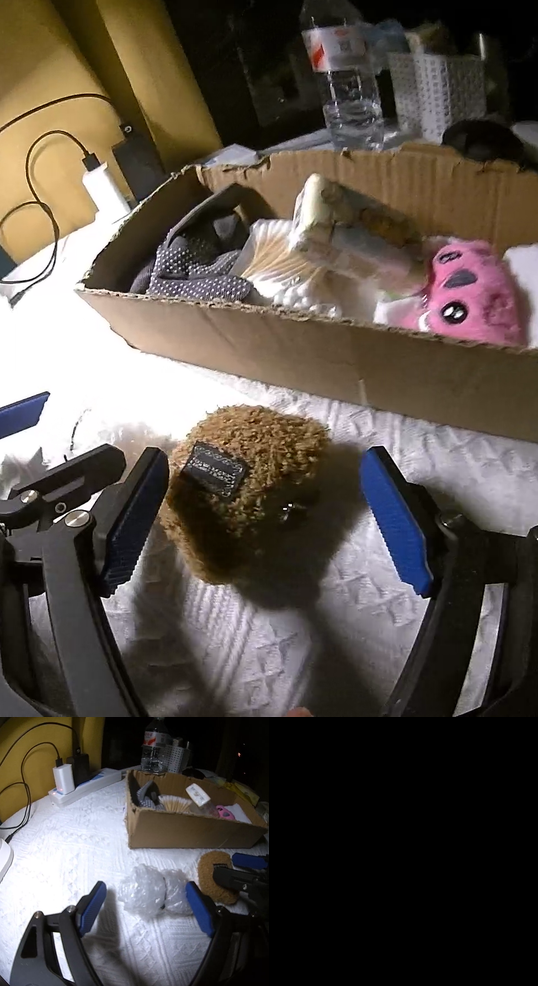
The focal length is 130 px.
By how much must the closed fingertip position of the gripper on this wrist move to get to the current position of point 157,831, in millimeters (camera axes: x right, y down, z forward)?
(14, -56, 6)

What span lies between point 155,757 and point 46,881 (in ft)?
1.306

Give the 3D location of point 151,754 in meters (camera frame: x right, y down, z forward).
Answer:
(0.044, -0.286, 0.292)

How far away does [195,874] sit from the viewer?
15.0 centimetres

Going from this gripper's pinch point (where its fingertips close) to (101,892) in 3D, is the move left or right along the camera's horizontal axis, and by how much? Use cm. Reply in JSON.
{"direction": "left", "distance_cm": 4.0}

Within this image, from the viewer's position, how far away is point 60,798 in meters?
0.205

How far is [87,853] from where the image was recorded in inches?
6.22

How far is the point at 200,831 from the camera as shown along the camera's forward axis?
0.138 metres

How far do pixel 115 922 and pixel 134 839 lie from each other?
94mm

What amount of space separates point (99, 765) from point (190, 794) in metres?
0.274

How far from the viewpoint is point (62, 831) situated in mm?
177

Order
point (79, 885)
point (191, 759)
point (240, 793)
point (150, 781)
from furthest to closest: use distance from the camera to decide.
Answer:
1. point (191, 759)
2. point (240, 793)
3. point (150, 781)
4. point (79, 885)

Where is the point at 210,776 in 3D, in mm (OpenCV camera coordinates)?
(290, -294, 366)

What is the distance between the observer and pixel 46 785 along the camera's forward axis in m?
0.215

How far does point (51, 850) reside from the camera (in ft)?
0.507

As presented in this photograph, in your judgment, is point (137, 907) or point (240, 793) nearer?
point (137, 907)

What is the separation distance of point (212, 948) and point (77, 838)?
7.55 inches

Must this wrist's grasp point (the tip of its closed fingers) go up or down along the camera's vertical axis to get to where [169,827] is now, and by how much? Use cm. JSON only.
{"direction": "up", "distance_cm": 5.9}

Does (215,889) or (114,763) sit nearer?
(215,889)

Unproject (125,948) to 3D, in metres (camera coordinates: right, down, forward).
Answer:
(-0.010, 0.091, 0.095)

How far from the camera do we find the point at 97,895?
9.8cm

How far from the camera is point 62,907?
11.2 cm

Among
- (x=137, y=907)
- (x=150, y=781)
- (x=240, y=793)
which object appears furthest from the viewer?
(x=240, y=793)

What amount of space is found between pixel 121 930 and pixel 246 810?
32.5cm

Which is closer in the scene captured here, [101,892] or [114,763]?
[101,892]

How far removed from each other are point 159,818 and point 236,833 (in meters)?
0.128

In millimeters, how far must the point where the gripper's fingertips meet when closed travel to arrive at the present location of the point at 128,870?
28
